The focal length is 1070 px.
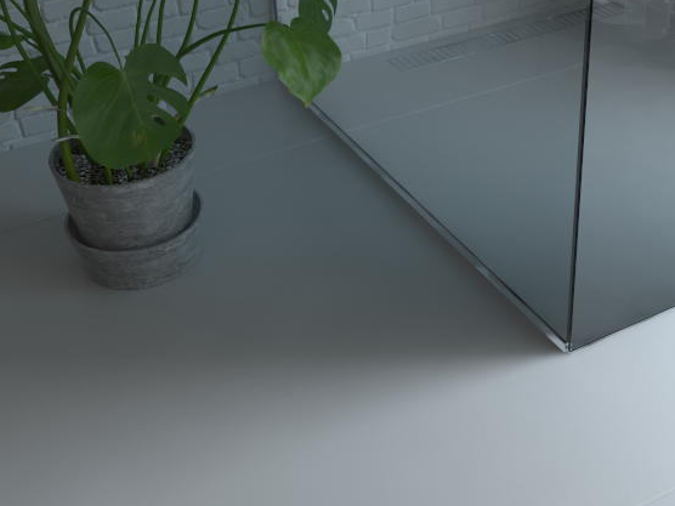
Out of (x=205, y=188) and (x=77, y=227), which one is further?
(x=205, y=188)

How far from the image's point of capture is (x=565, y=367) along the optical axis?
2.07 m

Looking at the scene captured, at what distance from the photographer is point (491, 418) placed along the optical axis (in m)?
1.97

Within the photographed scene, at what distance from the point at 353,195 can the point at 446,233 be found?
29 centimetres

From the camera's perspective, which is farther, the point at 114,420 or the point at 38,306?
the point at 38,306

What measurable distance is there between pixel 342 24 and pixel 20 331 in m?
1.03

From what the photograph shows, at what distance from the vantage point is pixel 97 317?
2283 mm

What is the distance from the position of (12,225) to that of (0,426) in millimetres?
679

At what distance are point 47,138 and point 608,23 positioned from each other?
5.65 ft

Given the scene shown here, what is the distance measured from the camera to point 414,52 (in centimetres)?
229

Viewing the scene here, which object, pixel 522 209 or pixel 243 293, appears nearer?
pixel 522 209

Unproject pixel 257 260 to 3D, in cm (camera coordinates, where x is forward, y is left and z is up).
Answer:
(241, 18, -1)

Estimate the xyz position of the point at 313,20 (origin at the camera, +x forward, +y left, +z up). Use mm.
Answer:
(1897, 43, 418)

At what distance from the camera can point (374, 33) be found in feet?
8.01

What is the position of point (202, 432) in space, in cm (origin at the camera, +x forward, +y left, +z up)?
(200, 24, -32)

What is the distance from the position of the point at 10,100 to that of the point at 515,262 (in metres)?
1.09

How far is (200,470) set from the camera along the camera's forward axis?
192 cm

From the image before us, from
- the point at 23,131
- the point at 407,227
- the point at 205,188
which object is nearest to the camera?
the point at 407,227

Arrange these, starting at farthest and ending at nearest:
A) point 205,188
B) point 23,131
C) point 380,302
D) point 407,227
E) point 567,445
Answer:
point 23,131
point 205,188
point 407,227
point 380,302
point 567,445

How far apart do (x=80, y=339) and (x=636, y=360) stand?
1.10 meters

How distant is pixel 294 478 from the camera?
1.89m

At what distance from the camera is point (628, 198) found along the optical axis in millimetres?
1942

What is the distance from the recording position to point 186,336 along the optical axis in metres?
2.22
